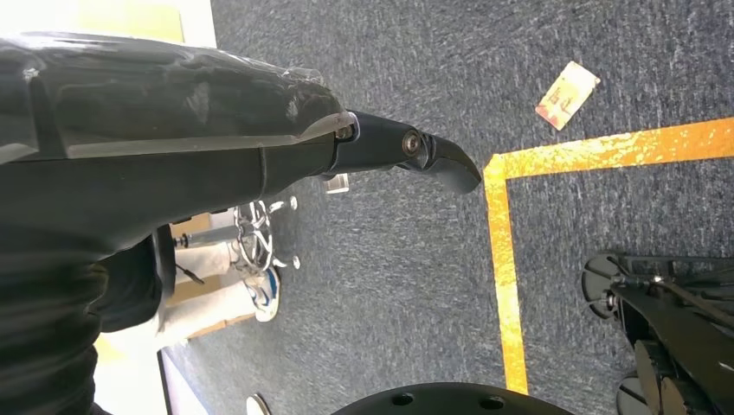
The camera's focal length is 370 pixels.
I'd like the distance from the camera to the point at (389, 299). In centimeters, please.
36.4

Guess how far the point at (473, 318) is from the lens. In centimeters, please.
29.2

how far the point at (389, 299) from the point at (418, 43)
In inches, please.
9.0

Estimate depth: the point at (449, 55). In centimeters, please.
26.3

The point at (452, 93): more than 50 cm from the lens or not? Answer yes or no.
no

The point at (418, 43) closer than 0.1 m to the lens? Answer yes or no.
no

